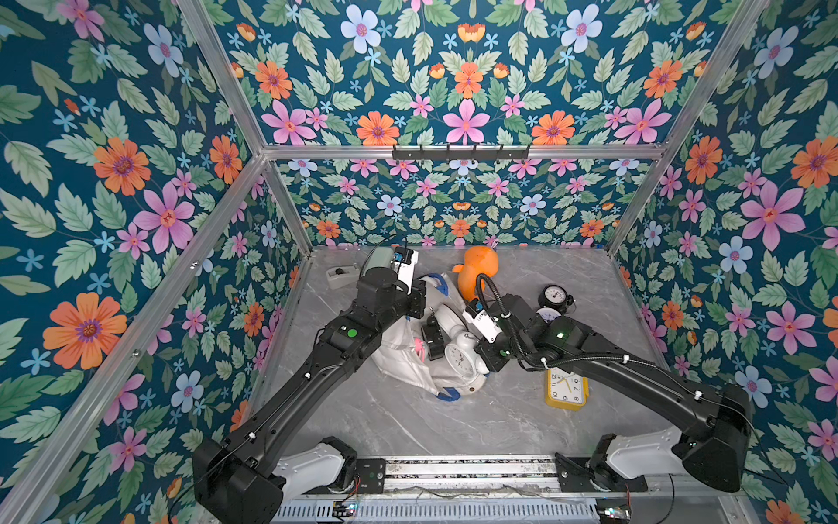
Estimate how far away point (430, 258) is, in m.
1.206
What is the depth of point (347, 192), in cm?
108.0
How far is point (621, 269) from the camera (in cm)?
121.8
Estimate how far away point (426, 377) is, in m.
0.752
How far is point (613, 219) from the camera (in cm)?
117.0
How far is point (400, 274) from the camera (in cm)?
64.3
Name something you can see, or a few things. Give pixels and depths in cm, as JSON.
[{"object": "small white grey device", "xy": [338, 279], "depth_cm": 109.3}]
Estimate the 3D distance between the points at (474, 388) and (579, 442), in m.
0.291
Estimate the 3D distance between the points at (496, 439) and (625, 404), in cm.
37.0
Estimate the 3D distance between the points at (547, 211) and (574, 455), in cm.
76.1
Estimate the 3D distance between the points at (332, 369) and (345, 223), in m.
0.797
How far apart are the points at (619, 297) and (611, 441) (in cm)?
56.4
